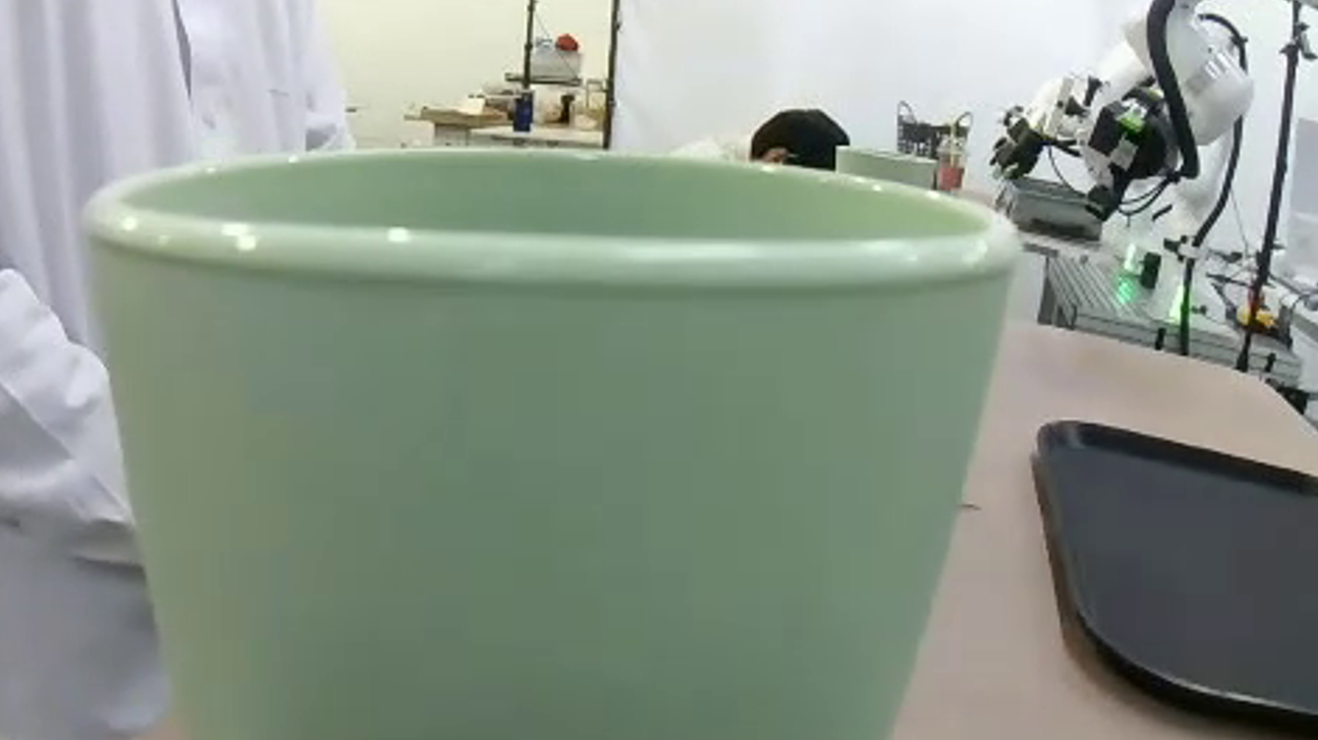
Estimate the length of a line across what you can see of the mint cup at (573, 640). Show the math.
Physical span ~ 5.8 cm
Endpoints: (164, 640), (918, 640)
Apparent span = 918 - 164 = 754 px
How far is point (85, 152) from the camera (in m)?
0.492
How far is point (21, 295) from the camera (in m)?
0.470
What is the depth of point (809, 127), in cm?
232.1
